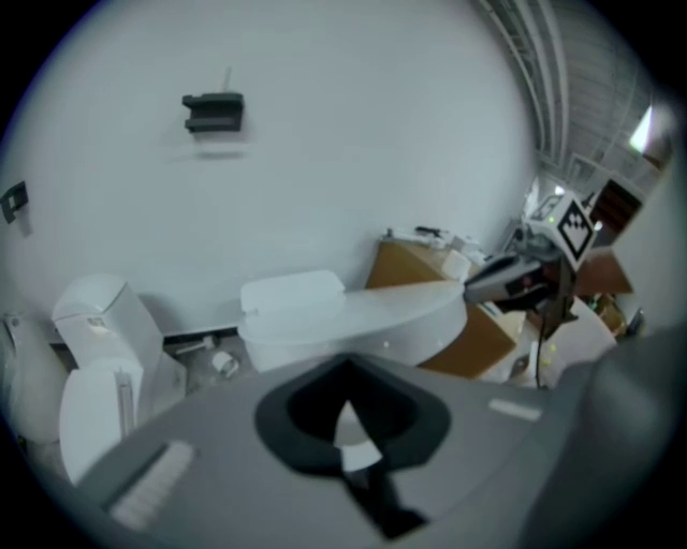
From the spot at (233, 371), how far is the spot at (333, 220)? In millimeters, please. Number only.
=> 945
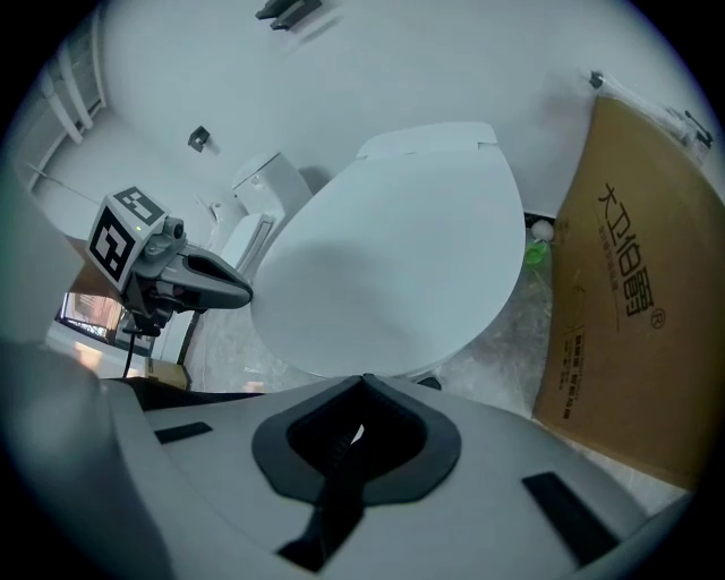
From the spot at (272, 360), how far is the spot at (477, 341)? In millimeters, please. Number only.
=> 1059
